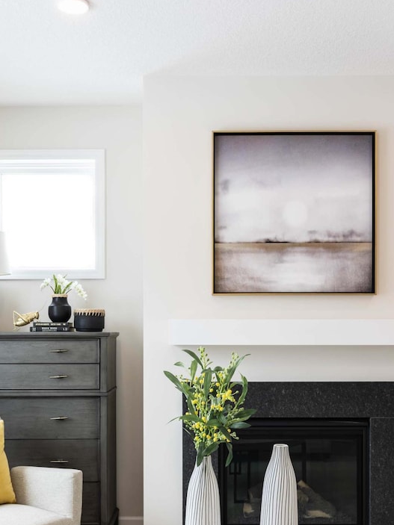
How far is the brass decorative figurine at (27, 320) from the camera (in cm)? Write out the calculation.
Endpoints: (13, 318), (39, 318)
Real span ≈ 15.3 cm
Span in pixels = 39 - 13 = 26 px
Focal length ≈ 590 px
Distance from the camera = focal length × real span / span in pixels = 590 × 15.3 / 26 = 347.2 cm
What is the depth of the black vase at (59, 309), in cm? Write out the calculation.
Endpoints: (59, 295), (59, 323)
Real span ≈ 16.7 cm
Span in pixels = 323 - 295 = 28 px
Distance from the camera = focal length × real span / span in pixels = 590 × 16.7 / 28 = 351.9 cm
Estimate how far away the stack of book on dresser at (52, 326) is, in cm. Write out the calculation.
Endpoints: (30, 326), (73, 327)
Real span ≈ 24.4 cm
Span in pixels = √((73 - 30)² + (327 - 326)²) = 43 px
Distance from the camera = focal length × real span / span in pixels = 590 × 24.4 / 43 = 334.8 cm
